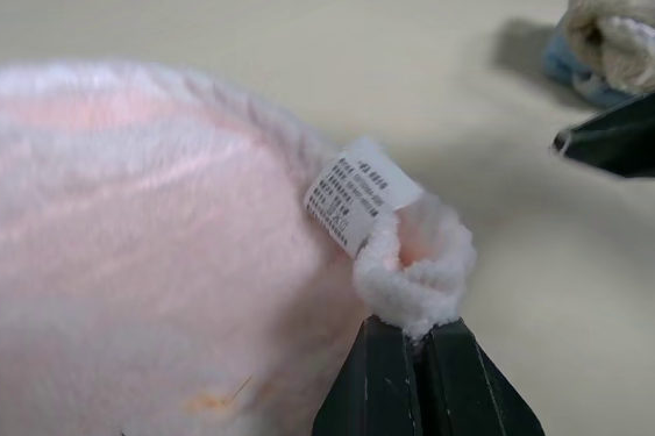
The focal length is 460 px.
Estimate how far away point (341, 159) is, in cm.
11.4
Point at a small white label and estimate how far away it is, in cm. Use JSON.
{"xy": [358, 198], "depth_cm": 10.8}
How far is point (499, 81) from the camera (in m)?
0.30
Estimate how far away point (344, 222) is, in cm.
11.0
